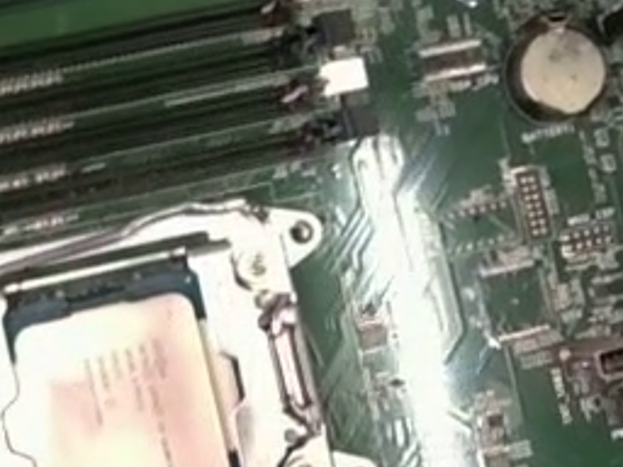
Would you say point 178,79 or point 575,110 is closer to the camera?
point 178,79

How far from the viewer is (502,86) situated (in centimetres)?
23.4

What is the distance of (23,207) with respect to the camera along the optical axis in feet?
0.648

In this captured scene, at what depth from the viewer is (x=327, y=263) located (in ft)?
0.719

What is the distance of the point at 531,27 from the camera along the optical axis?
0.233 m

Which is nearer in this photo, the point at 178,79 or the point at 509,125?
the point at 178,79

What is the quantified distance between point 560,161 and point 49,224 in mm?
118

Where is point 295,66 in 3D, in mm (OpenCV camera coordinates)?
(-4, -36, 215)

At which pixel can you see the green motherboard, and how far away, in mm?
(512, 302), 230 mm

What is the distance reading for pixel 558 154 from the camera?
23.6cm

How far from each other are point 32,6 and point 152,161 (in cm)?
4.3

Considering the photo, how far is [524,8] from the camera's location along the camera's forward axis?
0.237 meters

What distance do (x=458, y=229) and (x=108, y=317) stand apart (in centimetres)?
8.3

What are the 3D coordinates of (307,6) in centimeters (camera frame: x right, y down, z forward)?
(-0.1, -4.8, 21.2)

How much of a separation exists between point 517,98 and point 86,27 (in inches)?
3.88

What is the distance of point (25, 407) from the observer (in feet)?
0.632

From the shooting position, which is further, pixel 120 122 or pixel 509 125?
pixel 509 125

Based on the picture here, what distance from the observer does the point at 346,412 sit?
21.7 cm
